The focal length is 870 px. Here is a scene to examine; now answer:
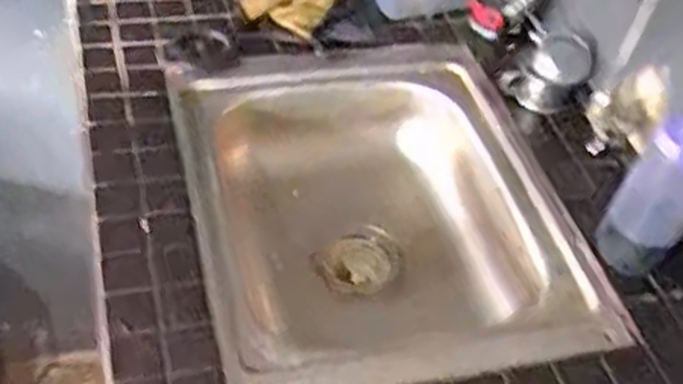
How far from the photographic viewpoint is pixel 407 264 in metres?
1.06

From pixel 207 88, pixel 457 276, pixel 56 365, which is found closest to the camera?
pixel 457 276

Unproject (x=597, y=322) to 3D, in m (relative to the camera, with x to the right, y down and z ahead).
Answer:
(0.253, 0.129, 0.866)

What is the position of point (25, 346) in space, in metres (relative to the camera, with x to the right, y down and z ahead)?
(-0.652, 0.319, 1.774)

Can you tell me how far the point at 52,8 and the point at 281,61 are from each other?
37.6 centimetres

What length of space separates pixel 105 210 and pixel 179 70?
288mm

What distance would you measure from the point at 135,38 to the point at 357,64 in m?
0.30

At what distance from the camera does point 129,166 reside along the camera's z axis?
96.2cm

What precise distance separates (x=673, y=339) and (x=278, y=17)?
2.089 feet

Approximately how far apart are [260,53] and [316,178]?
17.9cm

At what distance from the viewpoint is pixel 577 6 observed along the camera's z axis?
1.08 metres

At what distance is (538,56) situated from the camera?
3.643 feet

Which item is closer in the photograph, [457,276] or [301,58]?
[457,276]

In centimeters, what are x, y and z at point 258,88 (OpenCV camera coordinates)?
(-10.9, -13.5, 114.4)

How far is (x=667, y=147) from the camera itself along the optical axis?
0.84 m

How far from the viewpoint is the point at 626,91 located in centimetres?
102.6

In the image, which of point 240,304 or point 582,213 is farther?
point 582,213

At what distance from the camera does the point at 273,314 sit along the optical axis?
94.2 cm

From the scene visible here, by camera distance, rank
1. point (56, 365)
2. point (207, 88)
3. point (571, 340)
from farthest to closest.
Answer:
1. point (56, 365)
2. point (207, 88)
3. point (571, 340)

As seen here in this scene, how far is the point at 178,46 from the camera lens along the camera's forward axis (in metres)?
1.17

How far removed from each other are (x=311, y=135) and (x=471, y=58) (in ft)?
0.80

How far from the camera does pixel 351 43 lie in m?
1.21

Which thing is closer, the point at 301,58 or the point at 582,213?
the point at 582,213
